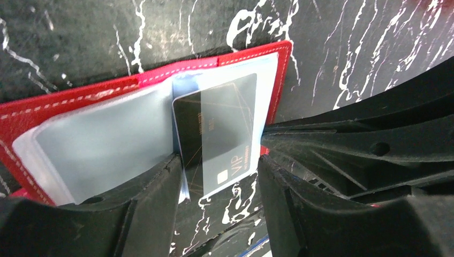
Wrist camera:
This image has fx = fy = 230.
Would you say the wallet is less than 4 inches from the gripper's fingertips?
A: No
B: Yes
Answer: B
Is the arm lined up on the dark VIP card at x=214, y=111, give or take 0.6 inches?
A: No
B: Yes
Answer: A
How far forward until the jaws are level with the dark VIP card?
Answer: 0.6 inches
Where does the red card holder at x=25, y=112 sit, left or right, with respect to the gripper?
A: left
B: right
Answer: A
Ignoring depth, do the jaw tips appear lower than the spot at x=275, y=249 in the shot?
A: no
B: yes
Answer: A
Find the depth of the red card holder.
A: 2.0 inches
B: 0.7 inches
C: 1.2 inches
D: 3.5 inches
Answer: D
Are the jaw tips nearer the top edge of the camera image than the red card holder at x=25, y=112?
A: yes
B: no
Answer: B
